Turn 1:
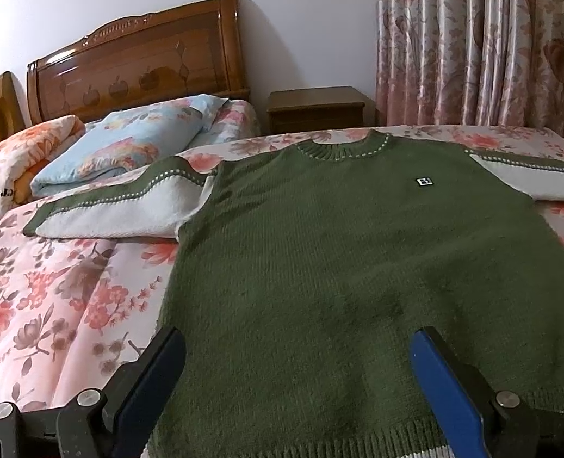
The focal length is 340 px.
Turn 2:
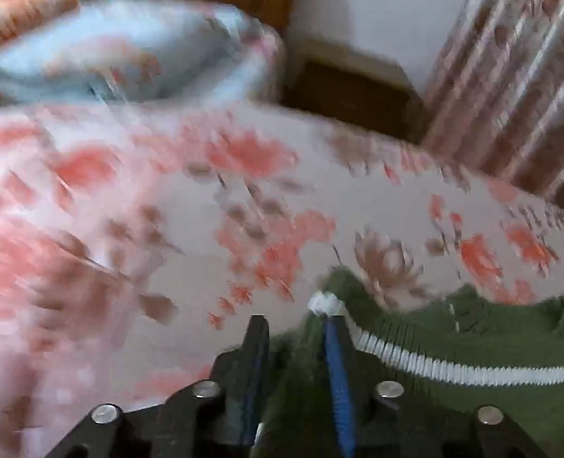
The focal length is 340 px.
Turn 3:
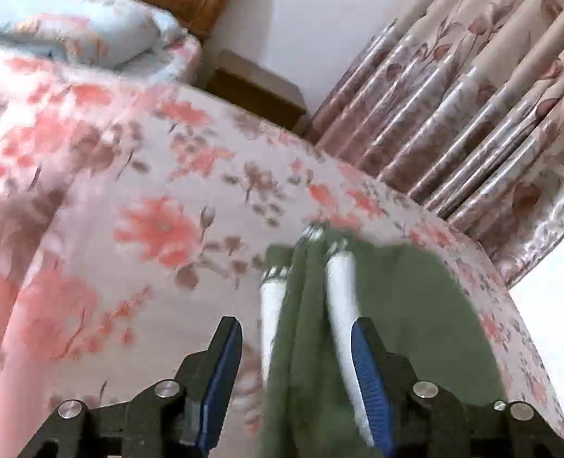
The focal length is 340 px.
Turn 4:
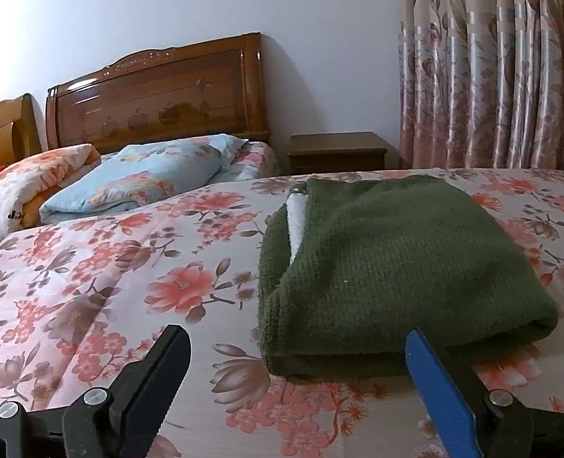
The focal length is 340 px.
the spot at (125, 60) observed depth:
64.6in
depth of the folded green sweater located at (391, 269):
8.2in
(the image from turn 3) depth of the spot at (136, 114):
13.1in
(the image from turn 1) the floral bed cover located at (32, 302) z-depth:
12.6in
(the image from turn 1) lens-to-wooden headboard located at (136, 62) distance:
62.6in
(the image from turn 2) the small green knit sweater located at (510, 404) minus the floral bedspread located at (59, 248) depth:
-1.5in
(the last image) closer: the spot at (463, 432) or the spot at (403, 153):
The spot at (463, 432)
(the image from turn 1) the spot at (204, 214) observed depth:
14.9in
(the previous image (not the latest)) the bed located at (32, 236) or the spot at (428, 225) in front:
The bed located at (32, 236)
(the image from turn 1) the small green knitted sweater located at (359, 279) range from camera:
10.4in
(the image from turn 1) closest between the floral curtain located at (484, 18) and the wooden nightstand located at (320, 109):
The floral curtain
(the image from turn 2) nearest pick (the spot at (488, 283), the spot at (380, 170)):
The spot at (488, 283)
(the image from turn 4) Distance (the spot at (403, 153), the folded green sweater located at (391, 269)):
56.6in
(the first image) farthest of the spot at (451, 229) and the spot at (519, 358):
The spot at (451, 229)
